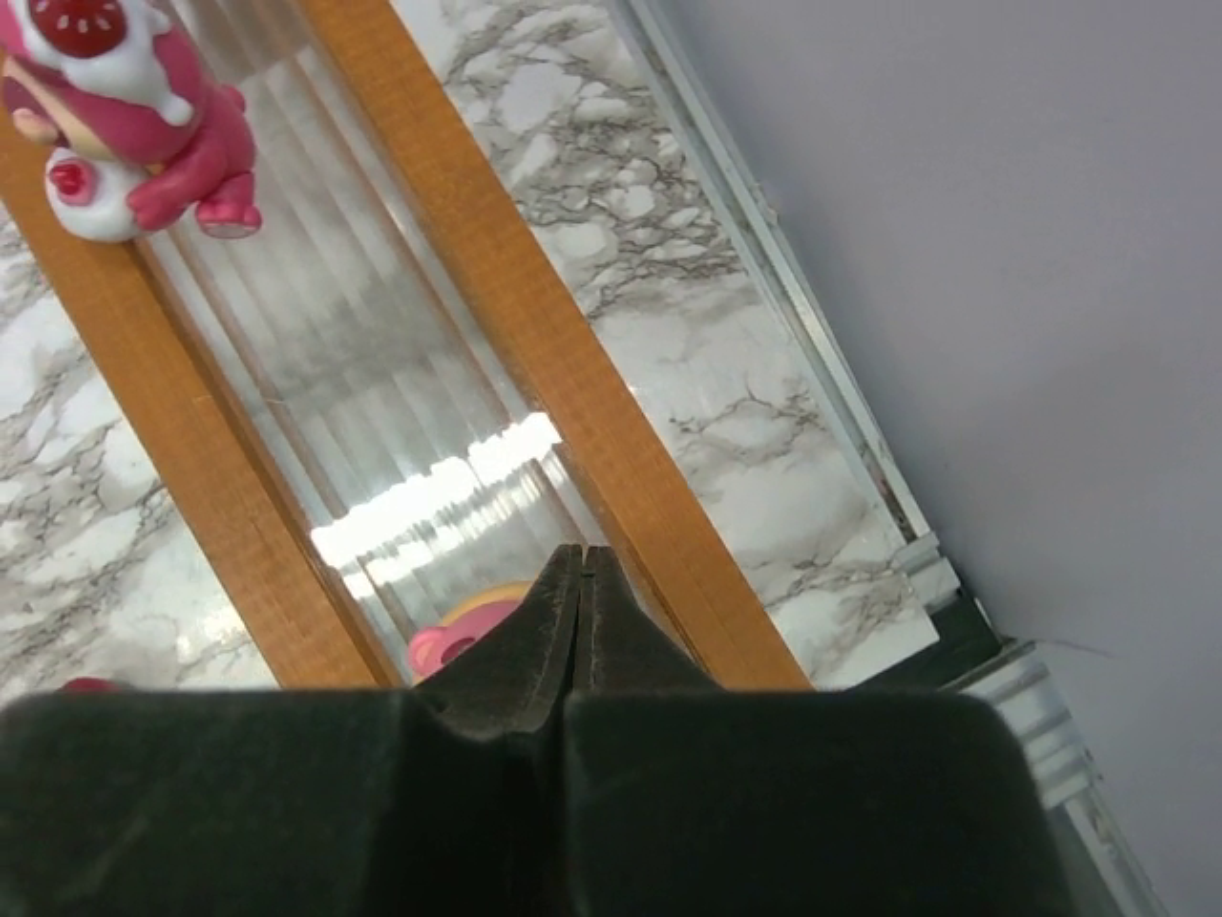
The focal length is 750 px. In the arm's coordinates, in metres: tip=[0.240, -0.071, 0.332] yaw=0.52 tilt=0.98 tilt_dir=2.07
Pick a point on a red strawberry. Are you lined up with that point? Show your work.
Red strawberry: pixel (83, 29)
Going straight down, the gripper lands at: (586, 552)
Gap right in the picture ≈ -0.084 m
Gap up in the picture ≈ 0.089 m
Picture right, in the arm's axes = (cos(yaw), sin(yaw)) = (cos(0.52), sin(0.52)) = (0.868, 0.497)
Picture up, in the arm's axes = (-sin(yaw), cos(yaw)) = (-0.497, 0.868)
Move = gap right * picture right + gap up * picture up = -0.084 * (0.868, 0.497) + 0.089 * (-0.497, 0.868) = (-0.117, 0.036) m
Goal = tip + move = (0.240, -0.071) + (-0.117, 0.036) = (0.123, -0.035) m
Length of the move = sqrt((-0.117)^2 + 0.036^2) = 0.122 m
Lined up (within 0.02 m)? 0.122 >= 0.02, so no
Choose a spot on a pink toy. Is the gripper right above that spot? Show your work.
Pink toy: pixel (107, 85)
Going straight down, the gripper lands at: (586, 552)
Gap right in the picture ≈ -0.084 m
Gap up in the picture ≈ 0.085 m
Picture right, in the arm's axes = (cos(yaw), sin(yaw)) = (cos(0.52), sin(0.52)) = (0.868, 0.497)
Picture up, in the arm's axes = (-sin(yaw), cos(yaw)) = (-0.497, 0.868)
Move = gap right * picture right + gap up * picture up = -0.084 * (0.868, 0.497) + 0.085 * (-0.497, 0.868) = (-0.115, 0.032) m
Goal = tip + move = (0.240, -0.071) + (-0.115, 0.032) = (0.125, -0.039) m
Length of the move = sqrt((-0.115)^2 + 0.032^2) = 0.119 m
Lined up (within 0.02 m)? 0.119 >= 0.02, so no
